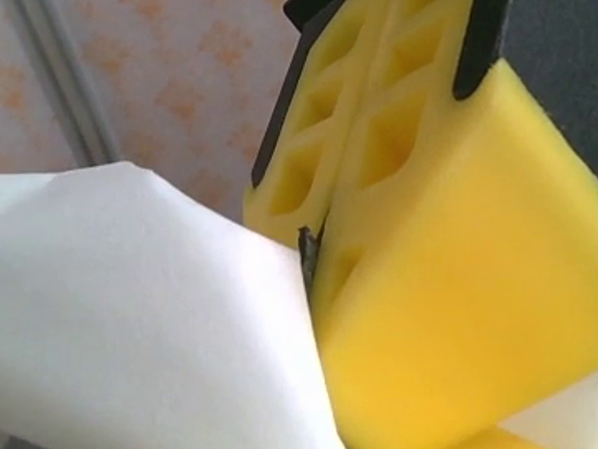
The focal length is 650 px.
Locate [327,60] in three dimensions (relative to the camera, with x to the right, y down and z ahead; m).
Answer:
(0.004, -0.026, 0.100)

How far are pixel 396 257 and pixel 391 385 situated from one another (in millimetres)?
14

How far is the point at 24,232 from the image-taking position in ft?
0.197

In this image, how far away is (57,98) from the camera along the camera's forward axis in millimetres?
759

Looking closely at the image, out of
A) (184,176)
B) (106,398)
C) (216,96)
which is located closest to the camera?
(106,398)

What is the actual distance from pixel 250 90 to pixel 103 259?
68.7 centimetres

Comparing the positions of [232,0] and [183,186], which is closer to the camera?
[232,0]

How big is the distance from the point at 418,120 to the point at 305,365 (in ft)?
0.094

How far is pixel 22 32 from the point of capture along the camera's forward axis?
2.330ft

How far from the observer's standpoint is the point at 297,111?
0.322ft

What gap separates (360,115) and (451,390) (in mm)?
34

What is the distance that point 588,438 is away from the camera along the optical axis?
7.8 cm

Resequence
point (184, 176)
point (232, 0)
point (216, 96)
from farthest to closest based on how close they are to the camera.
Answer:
point (184, 176) > point (216, 96) > point (232, 0)

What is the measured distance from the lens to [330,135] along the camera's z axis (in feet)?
0.280

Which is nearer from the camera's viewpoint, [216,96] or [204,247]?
[204,247]

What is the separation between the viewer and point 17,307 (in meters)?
0.058

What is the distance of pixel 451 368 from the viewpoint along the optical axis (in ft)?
0.215

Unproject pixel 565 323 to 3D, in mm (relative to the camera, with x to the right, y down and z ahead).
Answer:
(26, 10, 63)

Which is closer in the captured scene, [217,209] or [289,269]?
[289,269]

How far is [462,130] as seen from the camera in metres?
0.058

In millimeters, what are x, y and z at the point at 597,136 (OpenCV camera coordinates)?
(30, -9, 62)

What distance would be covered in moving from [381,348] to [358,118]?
2.9 centimetres
